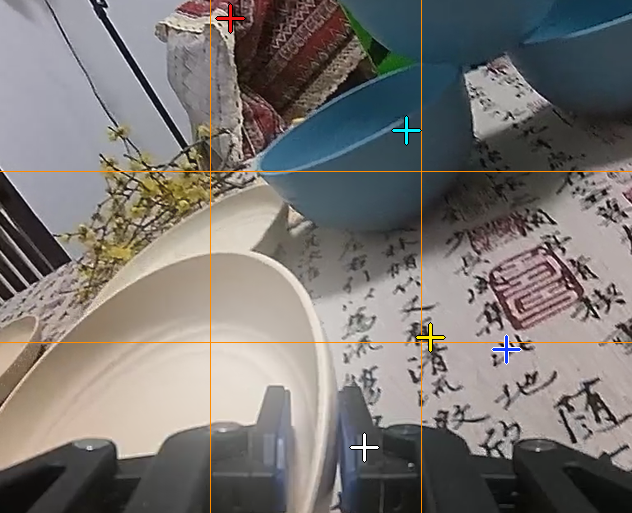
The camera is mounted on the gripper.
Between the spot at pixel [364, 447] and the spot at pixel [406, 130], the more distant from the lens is the spot at pixel [406, 130].
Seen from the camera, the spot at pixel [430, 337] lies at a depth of 0.283 m.
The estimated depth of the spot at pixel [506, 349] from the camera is 0.247 m.
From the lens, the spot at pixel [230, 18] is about 1.099 m away.
